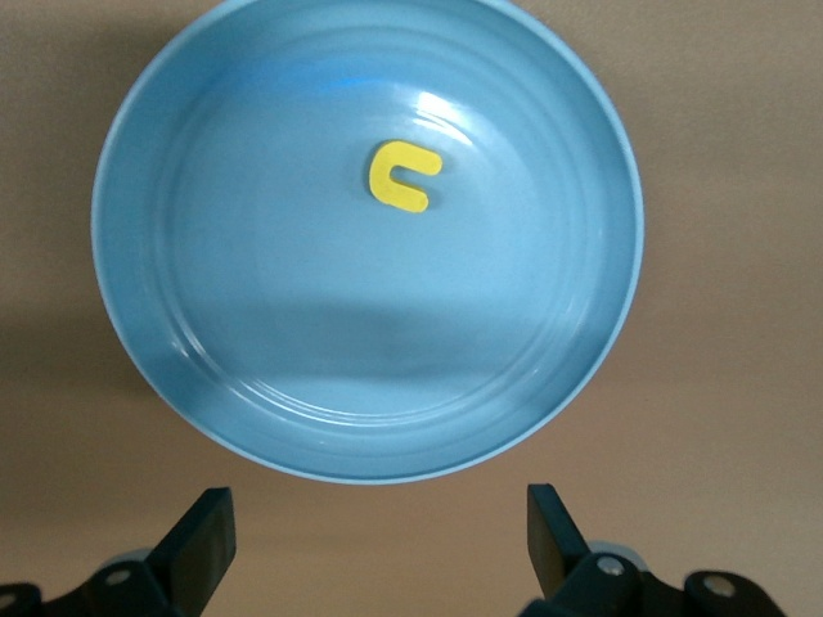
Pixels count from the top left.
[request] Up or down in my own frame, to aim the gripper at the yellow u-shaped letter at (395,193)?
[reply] up
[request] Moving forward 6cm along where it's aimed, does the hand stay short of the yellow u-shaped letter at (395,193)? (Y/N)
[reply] N
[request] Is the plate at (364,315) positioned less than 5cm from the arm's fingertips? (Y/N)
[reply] N
